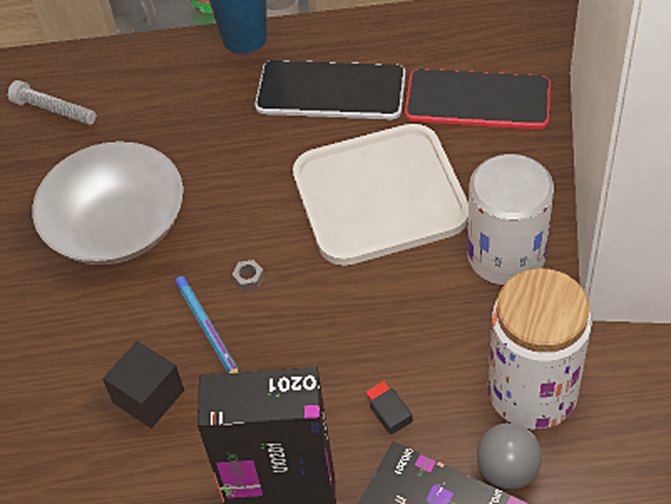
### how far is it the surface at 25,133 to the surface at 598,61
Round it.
About 0.62 m

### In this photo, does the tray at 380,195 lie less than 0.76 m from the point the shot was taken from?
No

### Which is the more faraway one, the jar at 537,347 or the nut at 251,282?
The nut

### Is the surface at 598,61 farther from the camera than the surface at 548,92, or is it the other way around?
The surface at 548,92

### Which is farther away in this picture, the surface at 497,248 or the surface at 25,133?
The surface at 25,133

